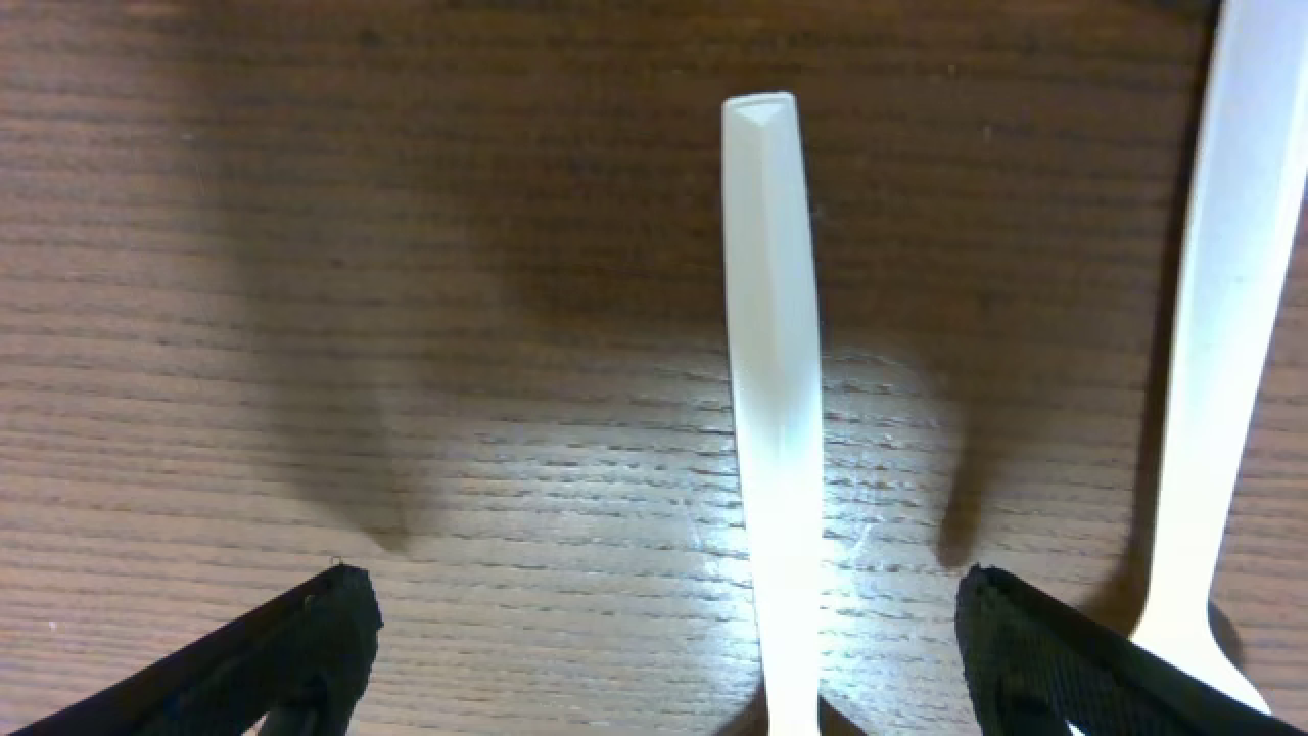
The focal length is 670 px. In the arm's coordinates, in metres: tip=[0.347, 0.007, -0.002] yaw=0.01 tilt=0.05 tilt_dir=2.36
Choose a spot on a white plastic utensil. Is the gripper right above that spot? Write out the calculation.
White plastic utensil: pixel (765, 197)
Spot straight below the gripper: (654, 559)
Error right in the image ≈ 0.013 m
Error up in the image ≈ 0.056 m
Image right, in the arm's axes = (cos(yaw), sin(yaw)) = (cos(0.01), sin(0.01)) = (1.000, 0.010)
Image up, in the arm's axes = (-sin(yaw), cos(yaw)) = (-0.010, 1.000)
Move = error right × image right + error up × image up = 0.013 × (1.000, 0.010) + 0.056 × (-0.010, 1.000) = (0.012, 0.056) m
New position = tip + move = (0.347, 0.007) + (0.012, 0.056) = (0.359, 0.063) m
Distance to move = √(0.012² + 0.056²) = 0.057 m
Lined up (within 0.02 m)? 0.057 ≥ 0.02, so no
